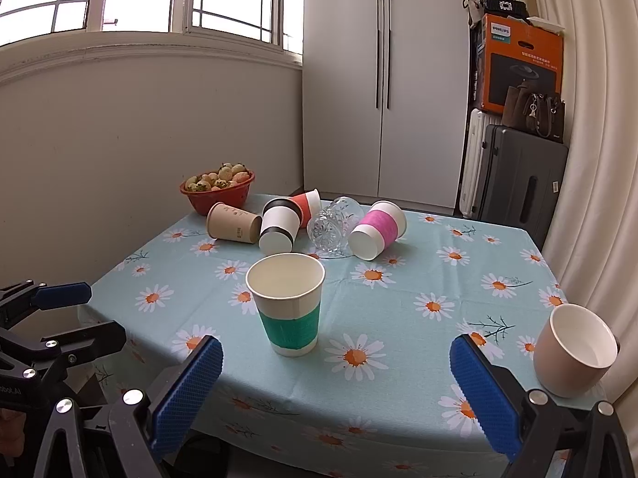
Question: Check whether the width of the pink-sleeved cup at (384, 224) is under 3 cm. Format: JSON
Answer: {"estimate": false}

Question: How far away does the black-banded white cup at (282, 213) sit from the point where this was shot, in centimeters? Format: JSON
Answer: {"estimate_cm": 46.1}

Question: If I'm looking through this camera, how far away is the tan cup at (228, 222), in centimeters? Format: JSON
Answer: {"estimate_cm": 47.1}

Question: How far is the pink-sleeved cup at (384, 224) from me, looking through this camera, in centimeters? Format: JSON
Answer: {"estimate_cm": 44.3}

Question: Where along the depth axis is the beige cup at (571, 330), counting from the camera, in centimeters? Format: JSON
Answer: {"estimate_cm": 24.2}

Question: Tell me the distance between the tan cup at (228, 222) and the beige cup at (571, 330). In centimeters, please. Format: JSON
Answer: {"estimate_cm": 54.4}

